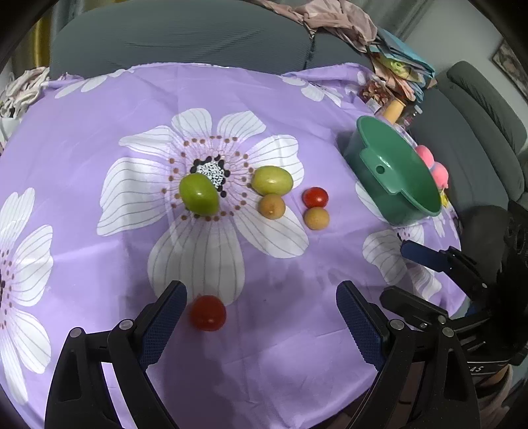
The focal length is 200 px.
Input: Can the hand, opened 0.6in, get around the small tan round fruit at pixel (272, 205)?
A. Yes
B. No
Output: B.
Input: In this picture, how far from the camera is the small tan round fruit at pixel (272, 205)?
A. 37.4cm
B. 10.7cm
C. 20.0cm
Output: C.
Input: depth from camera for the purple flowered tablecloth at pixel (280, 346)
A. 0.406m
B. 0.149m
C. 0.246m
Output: B.
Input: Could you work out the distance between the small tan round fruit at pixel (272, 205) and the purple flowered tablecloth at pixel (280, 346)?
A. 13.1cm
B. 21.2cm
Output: A.
